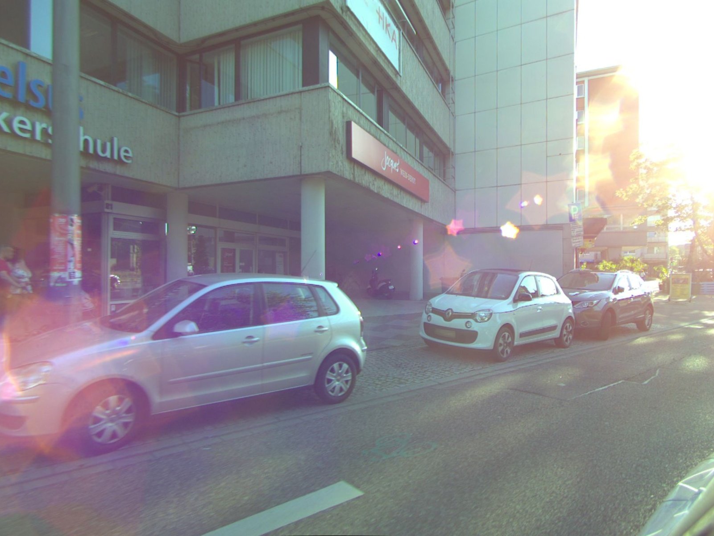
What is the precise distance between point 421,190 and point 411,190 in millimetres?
792

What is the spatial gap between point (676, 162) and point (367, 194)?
109 feet

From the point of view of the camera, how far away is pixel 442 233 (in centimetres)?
2420

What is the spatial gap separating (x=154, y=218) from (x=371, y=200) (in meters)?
6.90

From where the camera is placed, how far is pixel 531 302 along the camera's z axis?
27.5 feet

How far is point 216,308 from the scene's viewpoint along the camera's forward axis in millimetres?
5705

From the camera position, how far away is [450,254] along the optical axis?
78.8 ft

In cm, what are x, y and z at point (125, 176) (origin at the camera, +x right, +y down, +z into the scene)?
(-592, -225, 1102)

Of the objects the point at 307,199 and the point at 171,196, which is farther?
the point at 171,196

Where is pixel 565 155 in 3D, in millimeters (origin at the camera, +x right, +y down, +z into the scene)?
(9883, -5124, 21460)

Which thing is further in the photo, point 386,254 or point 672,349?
point 386,254

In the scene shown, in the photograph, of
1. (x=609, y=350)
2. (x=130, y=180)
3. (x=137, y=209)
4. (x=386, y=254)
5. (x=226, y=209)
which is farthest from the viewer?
(x=386, y=254)

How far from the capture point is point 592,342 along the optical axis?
9.87m

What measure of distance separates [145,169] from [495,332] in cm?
918

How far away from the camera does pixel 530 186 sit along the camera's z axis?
22.2 m

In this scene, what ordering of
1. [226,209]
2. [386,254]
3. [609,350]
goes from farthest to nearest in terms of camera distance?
[386,254] > [226,209] > [609,350]

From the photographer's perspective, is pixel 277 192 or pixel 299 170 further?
pixel 277 192

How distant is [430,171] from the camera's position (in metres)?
19.0

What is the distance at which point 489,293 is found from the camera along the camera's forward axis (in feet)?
27.0

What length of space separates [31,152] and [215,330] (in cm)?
634

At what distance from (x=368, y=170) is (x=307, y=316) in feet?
26.8

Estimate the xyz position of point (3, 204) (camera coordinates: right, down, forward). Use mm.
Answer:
(-10545, -1813, 12730)

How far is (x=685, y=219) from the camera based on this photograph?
3758 centimetres
